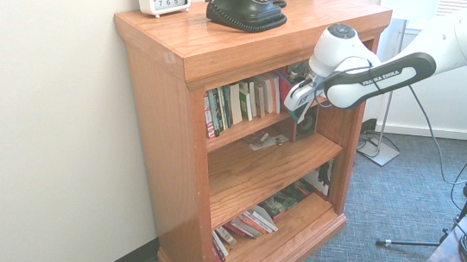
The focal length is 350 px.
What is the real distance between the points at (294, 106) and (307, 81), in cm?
7.8
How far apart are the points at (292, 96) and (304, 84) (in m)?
0.047
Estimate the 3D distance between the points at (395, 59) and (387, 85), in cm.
5.8
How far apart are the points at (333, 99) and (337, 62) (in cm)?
11.3
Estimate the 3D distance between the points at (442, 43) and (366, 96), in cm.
18.6
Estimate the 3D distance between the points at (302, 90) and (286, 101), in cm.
6.0
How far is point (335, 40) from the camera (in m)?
0.831
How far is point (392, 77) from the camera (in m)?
0.719
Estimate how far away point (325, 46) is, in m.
0.852
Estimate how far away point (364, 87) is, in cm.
76.0
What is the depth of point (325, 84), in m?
0.824
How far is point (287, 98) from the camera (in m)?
0.953
